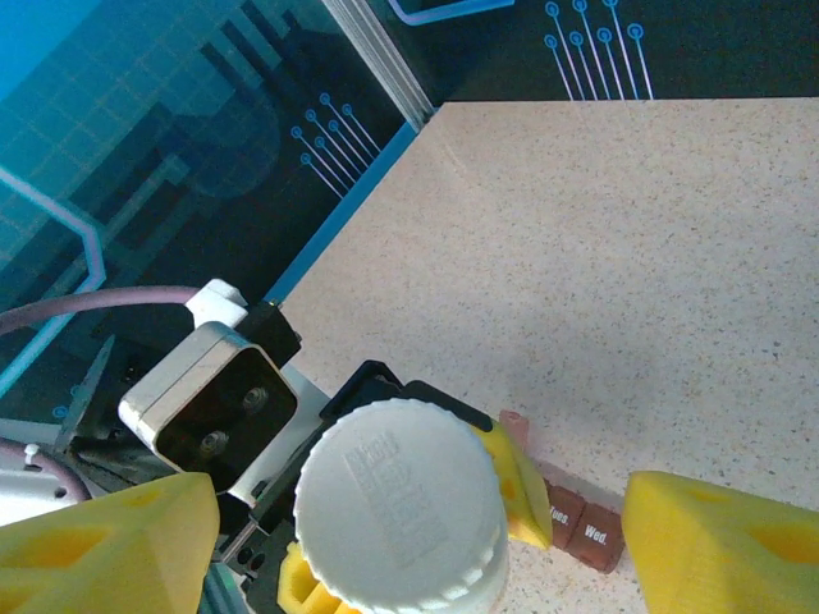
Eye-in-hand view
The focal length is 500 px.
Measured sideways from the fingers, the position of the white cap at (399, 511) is 0.4 centimeters left.
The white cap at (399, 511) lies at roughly 9.6 centimeters from the camera.
